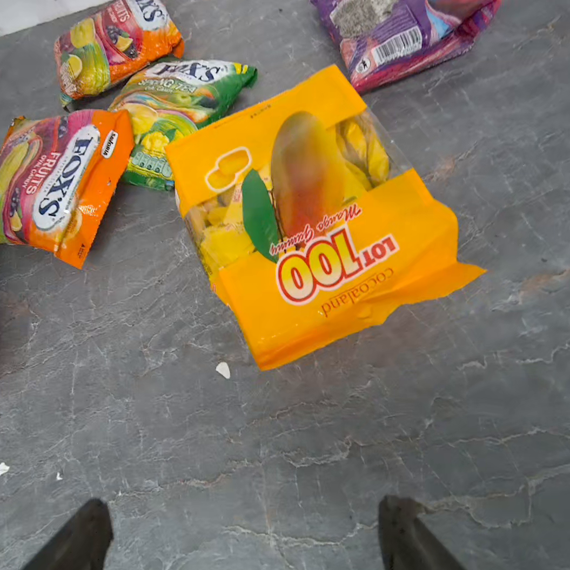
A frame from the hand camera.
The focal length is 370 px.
Q1. If y grows downward from the top of the photo, does the yellow mango pack have a smaller y than the purple packet at 394,37?
[A] yes [B] no
A1. [B] no

Q2. When handing tools across in bottom-to-top image order, which of the purple packet at 394,37 or the yellow mango pack passes over first?
[A] the purple packet [B] the yellow mango pack
A2. [B] the yellow mango pack

Q3. To tow the purple packet at 394,37 toward the nearer side edge of the picture, do you pull it right?
[A] no [B] yes
A3. [B] yes

